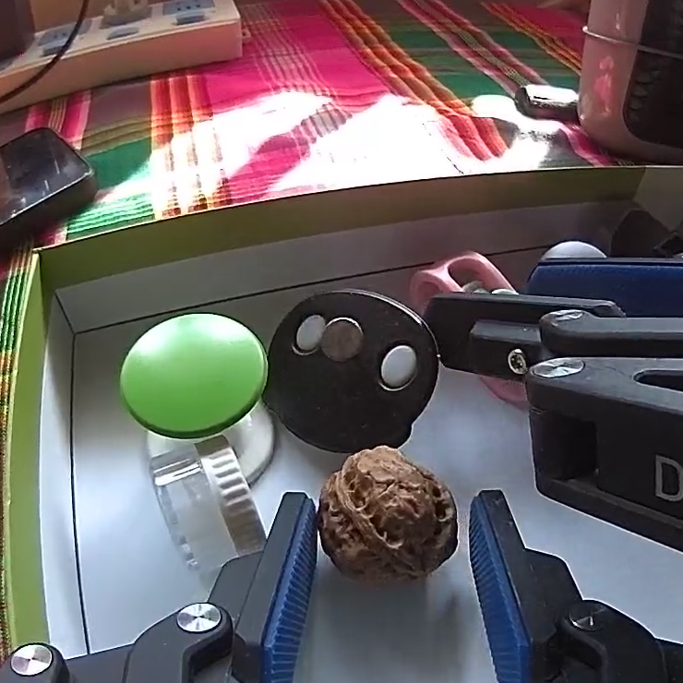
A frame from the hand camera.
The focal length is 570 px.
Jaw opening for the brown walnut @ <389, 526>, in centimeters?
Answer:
2.8cm
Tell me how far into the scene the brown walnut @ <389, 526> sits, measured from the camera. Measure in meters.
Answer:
0.106m
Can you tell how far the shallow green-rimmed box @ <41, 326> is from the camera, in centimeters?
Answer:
12.8cm
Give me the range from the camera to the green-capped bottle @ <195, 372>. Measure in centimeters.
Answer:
11.7cm
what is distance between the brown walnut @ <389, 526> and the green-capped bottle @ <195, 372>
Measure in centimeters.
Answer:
5.2cm
